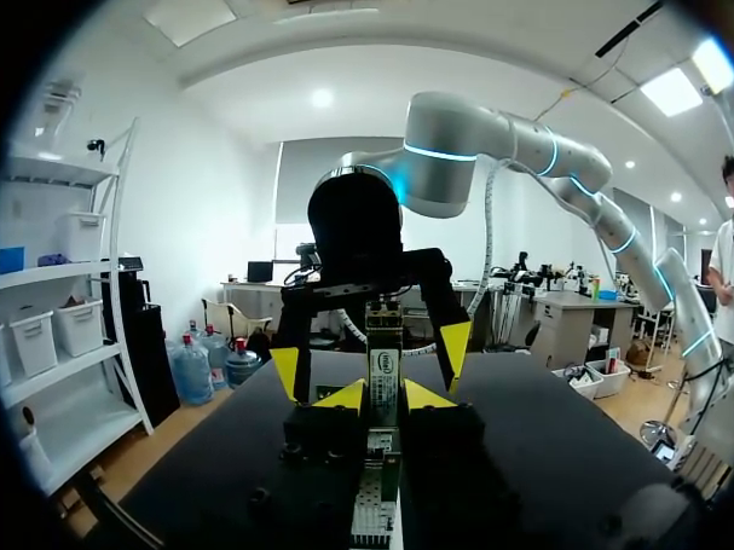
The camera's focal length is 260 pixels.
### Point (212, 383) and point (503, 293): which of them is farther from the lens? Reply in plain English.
Of point (212, 383) and point (503, 293), the one farther from the camera is point (503, 293).

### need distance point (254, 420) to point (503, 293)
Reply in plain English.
Point (254, 420) and point (503, 293) sit about 245 cm from each other.

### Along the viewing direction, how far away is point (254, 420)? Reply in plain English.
Point (254, 420) has a depth from the camera of 33 cm.

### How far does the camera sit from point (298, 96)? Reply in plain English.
From the lens, point (298, 96) is about 191 cm away.

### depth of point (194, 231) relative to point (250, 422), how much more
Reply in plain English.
Depth-wise, point (194, 231) exceeds point (250, 422) by 164 cm.

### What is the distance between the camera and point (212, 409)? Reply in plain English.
The estimated depth of point (212, 409) from the camera is 131 cm.

